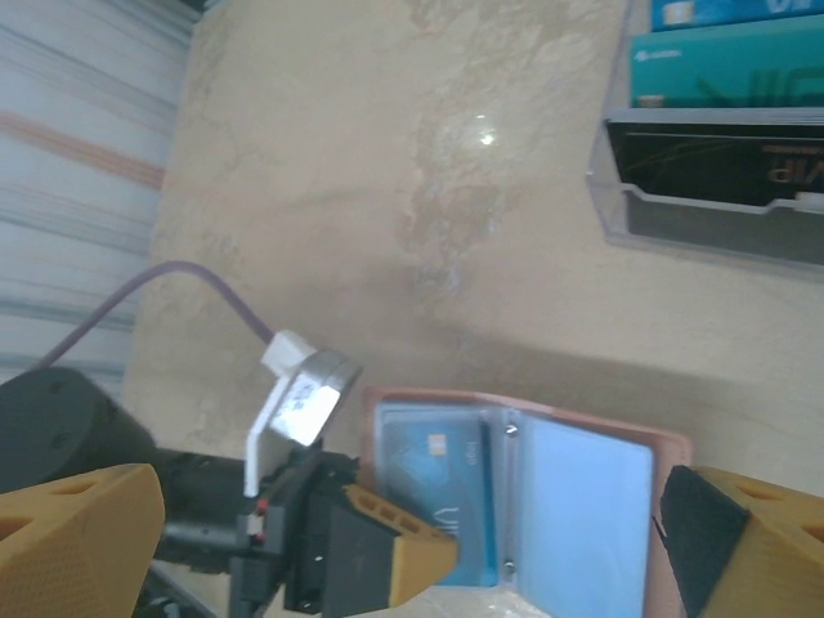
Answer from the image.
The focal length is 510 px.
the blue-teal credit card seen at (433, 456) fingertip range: 0.164 metres
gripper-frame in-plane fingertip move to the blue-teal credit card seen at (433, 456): right: 0.010 metres / down: 0.108 metres
